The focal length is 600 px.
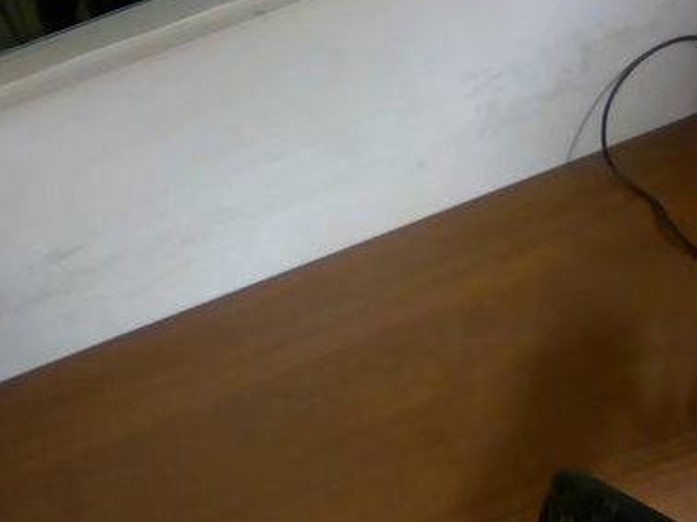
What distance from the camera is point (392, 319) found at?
775mm

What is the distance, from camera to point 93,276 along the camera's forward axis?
0.706 meters

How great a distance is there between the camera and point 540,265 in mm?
808

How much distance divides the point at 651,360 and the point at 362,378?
1.040 feet

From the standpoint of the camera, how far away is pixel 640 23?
0.790 meters

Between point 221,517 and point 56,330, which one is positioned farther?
point 56,330

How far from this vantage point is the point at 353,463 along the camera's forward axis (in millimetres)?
654

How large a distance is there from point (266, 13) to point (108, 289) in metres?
0.385

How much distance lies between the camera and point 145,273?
73.8 centimetres

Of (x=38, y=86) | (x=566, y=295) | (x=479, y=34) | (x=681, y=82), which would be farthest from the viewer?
(x=681, y=82)

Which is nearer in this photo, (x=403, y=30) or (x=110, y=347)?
(x=403, y=30)

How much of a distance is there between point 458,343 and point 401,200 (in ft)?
0.697

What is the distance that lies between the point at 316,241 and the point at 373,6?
0.316 metres

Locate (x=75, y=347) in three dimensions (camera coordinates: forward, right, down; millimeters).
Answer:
(775, -372, 117)

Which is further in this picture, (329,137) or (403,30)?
(329,137)

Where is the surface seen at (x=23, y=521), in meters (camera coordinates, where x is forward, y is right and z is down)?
(0.635, -0.372, 0.299)

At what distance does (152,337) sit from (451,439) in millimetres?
405

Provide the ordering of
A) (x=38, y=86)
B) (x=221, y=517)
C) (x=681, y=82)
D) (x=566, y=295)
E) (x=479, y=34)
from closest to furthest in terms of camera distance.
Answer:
(x=38, y=86) → (x=221, y=517) → (x=479, y=34) → (x=566, y=295) → (x=681, y=82)

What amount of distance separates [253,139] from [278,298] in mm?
237

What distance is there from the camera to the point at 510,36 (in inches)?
28.25

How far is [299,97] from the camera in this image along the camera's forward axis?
65.6 centimetres

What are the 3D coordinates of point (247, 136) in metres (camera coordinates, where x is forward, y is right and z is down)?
(0.662, -0.113, -0.138)

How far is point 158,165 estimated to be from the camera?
2.099 feet
